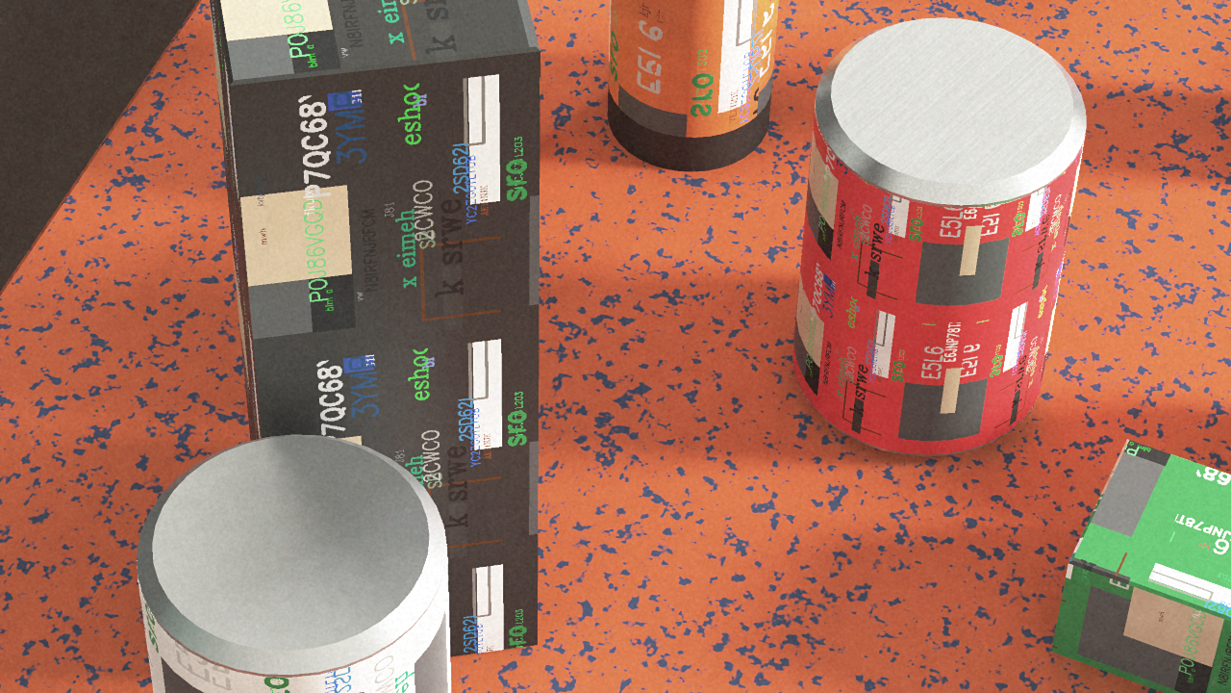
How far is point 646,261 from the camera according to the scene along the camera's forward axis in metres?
1.002

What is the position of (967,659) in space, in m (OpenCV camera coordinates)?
(0.097, 0.086, 0.901)

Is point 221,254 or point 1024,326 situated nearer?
point 1024,326

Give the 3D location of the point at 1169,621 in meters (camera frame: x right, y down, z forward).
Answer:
(0.147, 0.073, 0.873)

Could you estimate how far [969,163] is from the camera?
87.6cm

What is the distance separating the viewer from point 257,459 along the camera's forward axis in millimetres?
800

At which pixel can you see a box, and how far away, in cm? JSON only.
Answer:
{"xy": [397, 259], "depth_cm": 78.0}

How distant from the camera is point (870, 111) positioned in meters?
0.889

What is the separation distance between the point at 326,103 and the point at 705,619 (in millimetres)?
232

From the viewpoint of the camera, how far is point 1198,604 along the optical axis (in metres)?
0.865

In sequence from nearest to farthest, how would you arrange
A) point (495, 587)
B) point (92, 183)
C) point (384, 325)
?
point (384, 325)
point (495, 587)
point (92, 183)

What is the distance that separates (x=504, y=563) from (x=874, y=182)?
14.1 centimetres

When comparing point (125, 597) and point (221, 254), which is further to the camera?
point (221, 254)

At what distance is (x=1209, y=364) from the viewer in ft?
3.208

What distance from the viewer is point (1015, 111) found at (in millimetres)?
890

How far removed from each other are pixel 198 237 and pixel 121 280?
29mm

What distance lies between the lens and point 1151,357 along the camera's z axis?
97.9 centimetres

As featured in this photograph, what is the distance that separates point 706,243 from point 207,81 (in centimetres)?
17.3
